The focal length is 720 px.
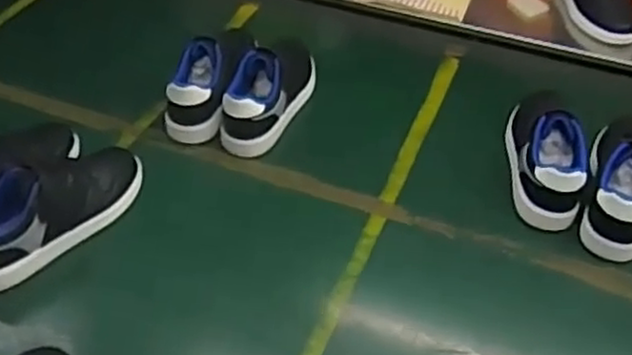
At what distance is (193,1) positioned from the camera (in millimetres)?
1247

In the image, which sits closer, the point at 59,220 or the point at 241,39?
the point at 59,220

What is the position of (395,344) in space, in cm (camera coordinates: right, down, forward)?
(8.1, 17.0, 73.9)

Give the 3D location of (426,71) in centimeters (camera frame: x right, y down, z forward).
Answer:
(16.9, -16.3, 108.9)

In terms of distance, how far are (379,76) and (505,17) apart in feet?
1.058

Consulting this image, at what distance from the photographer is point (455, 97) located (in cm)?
107.2

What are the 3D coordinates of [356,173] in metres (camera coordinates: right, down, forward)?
(0.060, -0.006, 1.041)

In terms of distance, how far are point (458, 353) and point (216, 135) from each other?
0.405 m

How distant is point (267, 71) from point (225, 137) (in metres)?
0.102

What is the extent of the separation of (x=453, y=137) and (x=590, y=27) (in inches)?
10.47

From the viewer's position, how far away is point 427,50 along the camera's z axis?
3.642 feet

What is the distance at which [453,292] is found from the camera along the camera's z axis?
2.682 ft

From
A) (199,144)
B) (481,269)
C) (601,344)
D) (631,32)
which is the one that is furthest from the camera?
(631,32)

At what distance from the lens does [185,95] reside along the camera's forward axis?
895mm

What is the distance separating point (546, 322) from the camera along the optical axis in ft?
2.520

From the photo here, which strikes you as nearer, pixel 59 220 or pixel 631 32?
pixel 59 220

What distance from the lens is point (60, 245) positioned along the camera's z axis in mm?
795

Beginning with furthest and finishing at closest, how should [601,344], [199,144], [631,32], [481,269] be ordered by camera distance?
[631,32] > [199,144] > [481,269] > [601,344]

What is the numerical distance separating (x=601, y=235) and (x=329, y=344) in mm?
333

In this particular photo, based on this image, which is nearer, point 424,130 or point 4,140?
point 4,140

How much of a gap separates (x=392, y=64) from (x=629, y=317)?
539 millimetres

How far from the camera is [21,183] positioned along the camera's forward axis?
2.501 feet

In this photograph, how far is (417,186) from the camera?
107.4cm
